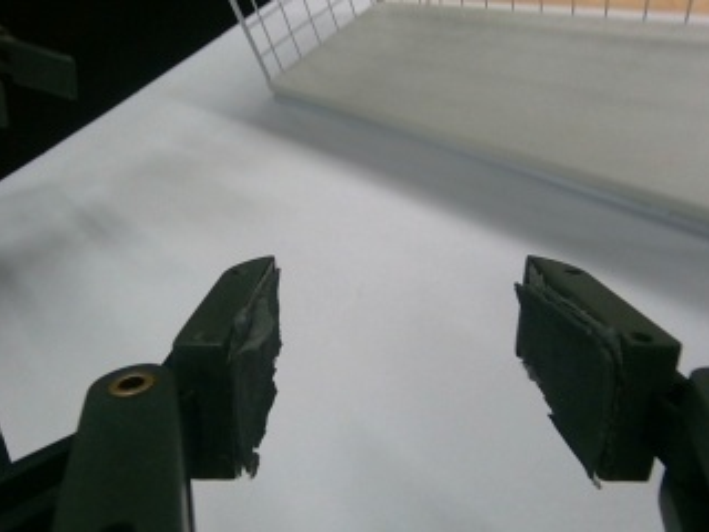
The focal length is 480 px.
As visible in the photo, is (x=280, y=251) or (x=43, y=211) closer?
(x=280, y=251)

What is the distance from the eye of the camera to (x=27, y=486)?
61 millimetres

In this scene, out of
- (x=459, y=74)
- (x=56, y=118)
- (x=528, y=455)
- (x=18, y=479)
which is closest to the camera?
(x=18, y=479)

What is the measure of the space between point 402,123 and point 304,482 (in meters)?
0.239

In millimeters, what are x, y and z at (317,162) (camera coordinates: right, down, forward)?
(-27, -76, 355)

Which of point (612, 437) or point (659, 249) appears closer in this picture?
point (612, 437)

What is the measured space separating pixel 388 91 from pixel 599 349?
326mm

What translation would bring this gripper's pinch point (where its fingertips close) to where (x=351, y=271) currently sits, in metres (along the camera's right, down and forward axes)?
(-0.012, -0.003, 0.164)

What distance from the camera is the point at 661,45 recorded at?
301 mm

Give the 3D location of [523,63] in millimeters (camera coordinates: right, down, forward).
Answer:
(119, -142, 334)

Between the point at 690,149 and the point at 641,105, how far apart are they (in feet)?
0.148

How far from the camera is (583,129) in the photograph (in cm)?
27.4

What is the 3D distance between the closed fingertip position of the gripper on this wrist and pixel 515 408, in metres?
0.117

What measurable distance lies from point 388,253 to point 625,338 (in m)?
0.209

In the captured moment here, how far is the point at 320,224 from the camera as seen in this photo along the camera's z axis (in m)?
0.310

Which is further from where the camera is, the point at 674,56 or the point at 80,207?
the point at 80,207

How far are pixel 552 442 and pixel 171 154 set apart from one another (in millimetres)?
380

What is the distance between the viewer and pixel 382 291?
260mm

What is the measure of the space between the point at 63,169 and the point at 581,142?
0.463m

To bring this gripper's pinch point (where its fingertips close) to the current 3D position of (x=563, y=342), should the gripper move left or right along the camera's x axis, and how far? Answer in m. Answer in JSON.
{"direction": "right", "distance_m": 0.027}

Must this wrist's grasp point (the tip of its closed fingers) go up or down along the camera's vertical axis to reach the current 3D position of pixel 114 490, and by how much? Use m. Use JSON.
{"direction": "down", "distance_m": 0.017}

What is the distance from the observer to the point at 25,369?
0.997 ft

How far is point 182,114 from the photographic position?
18.70 inches

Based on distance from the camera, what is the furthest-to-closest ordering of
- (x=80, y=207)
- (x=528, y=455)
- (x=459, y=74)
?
(x=80, y=207)
(x=459, y=74)
(x=528, y=455)

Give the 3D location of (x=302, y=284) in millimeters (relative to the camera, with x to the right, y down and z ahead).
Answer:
(-30, 11, 281)

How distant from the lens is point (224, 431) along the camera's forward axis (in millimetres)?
72

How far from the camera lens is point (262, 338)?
84mm
